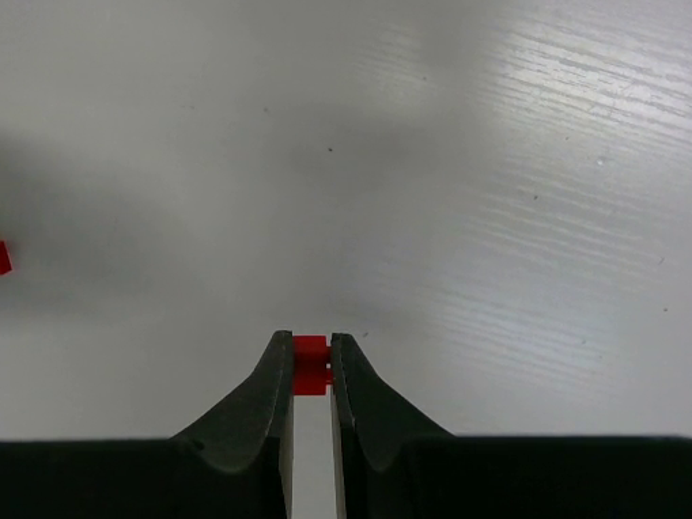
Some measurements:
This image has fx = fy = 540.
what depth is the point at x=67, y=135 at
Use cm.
around 22.7 cm
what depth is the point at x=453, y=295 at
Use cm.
around 22.1 cm
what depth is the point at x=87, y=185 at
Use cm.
around 23.4 cm
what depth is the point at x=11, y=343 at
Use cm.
around 27.7 cm
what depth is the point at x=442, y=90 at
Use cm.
around 19.4 cm
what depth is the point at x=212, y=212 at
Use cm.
around 22.8 cm
